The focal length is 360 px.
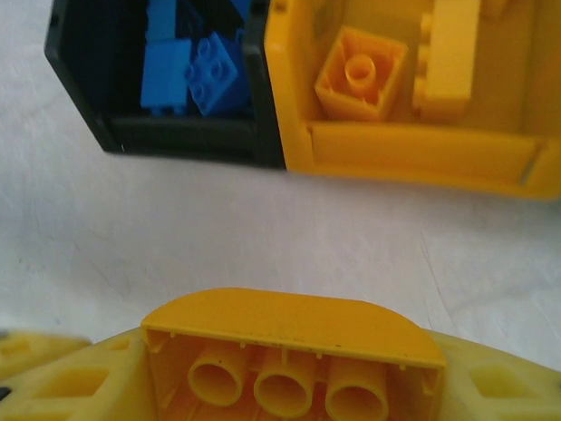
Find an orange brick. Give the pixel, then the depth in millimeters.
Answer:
(292, 326), 74 millimeters

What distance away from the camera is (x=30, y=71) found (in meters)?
0.29

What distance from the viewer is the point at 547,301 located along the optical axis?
0.558ft

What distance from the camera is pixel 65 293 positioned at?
26.1cm

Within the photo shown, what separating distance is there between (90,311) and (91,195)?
0.08 meters

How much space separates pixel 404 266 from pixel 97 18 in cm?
21.5

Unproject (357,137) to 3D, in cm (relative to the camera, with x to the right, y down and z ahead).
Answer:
(3.4, -3.2, 15.8)

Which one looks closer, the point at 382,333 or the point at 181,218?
the point at 382,333

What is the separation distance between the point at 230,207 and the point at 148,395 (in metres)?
0.17

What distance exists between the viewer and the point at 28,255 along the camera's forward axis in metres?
0.28

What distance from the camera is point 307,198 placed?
0.21 metres

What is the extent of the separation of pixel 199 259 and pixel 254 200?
5.3 centimetres

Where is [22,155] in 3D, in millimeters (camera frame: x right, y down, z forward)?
(-211, -45, 287)

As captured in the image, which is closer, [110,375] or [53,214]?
[110,375]

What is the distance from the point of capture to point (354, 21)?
207 mm

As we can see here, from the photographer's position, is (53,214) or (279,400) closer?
(279,400)

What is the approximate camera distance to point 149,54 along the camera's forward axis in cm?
21.2

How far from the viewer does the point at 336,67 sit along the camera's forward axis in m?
0.17
